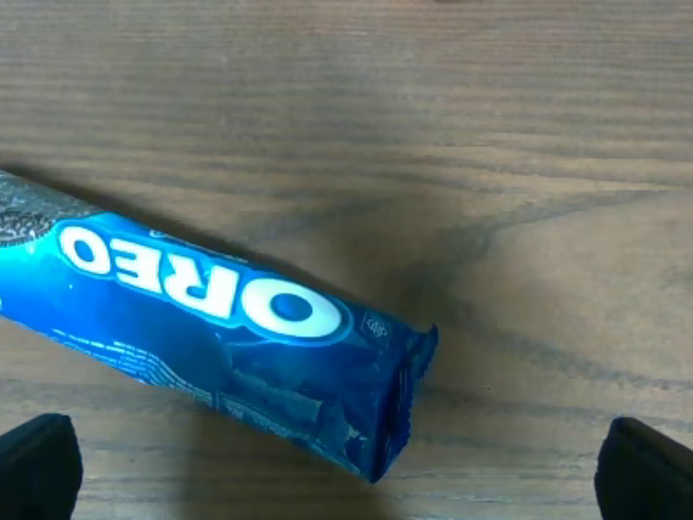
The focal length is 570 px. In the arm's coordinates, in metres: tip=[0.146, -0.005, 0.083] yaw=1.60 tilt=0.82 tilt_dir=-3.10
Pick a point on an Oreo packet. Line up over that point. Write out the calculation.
Oreo packet: at (297, 360)
Where the gripper would land: (332, 452)
Gap right in the picture ~ -0.009 m
Gap up in the picture ~ 0.024 m
Picture right, in the arm's axes = (cos(yaw), sin(yaw)) = (cos(1.60), sin(1.60)) = (-0.029, 1.000)
Picture up, in the arm's axes = (-sin(yaw), cos(yaw)) = (-1.000, -0.029)
Move = gap right * picture right + gap up * picture up = -0.009 * (-0.029, 1.000) + 0.024 * (-1.000, -0.029) = (-0.024, -0.010) m
Target = tip + move = (0.146, -0.005) + (-0.024, -0.010) = (0.122, -0.015) m
Distance to move = sqrt((-0.024)**2 + (-0.010)**2) = 0.026 m
Lined up already (within 0.02 m)? 0.026 >= 0.02, so no
